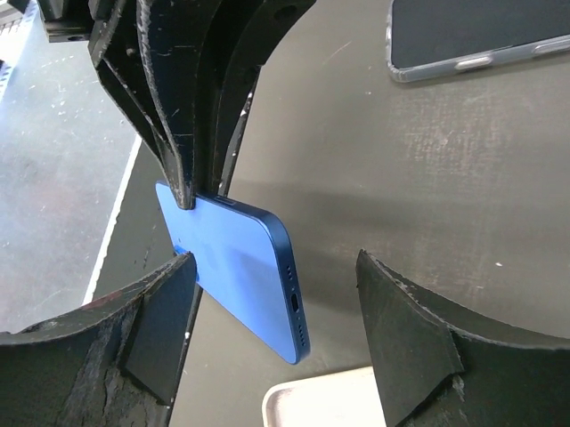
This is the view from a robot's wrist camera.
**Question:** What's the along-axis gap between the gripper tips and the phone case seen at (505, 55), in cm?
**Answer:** around 12.5 centimeters

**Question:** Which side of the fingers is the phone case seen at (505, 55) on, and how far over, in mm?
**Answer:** right by 136 millimeters

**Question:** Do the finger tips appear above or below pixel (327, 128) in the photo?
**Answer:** below

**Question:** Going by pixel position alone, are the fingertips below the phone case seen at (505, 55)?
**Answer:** yes

